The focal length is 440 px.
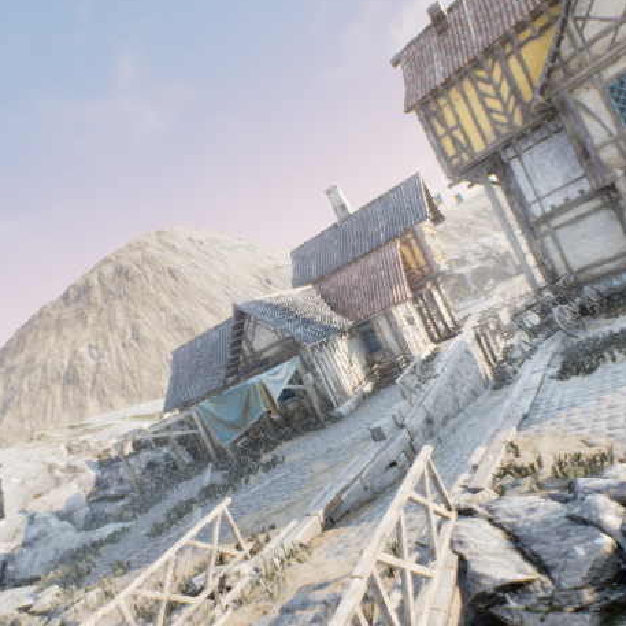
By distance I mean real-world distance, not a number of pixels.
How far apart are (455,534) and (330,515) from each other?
397 cm

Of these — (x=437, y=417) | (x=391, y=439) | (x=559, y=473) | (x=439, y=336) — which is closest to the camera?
(x=559, y=473)

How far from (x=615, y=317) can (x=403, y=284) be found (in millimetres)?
9509

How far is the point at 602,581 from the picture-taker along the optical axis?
182 inches

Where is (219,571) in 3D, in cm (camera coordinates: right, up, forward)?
(-179, -498, 792)

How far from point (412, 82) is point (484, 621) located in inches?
734

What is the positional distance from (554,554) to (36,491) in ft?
80.3

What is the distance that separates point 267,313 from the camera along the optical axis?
19.7 m

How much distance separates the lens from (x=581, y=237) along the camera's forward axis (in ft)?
53.1

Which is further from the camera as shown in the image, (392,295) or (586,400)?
(392,295)

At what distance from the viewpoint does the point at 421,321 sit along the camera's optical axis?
2760 cm

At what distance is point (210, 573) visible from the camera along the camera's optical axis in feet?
23.9

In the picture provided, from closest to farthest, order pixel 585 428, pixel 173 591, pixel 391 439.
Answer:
pixel 585 428
pixel 173 591
pixel 391 439

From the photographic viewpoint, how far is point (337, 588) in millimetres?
5974

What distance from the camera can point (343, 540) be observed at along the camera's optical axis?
307 inches

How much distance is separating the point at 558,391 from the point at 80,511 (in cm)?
2133

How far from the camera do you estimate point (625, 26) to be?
497 inches

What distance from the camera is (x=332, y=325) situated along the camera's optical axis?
834 inches

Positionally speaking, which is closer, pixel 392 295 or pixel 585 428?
pixel 585 428

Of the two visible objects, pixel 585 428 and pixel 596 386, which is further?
pixel 596 386

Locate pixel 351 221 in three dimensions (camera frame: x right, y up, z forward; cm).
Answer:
(251, 592, 2991)

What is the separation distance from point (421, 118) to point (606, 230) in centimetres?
791

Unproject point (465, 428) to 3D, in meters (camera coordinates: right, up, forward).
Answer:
(5.49, -4.24, 15.66)
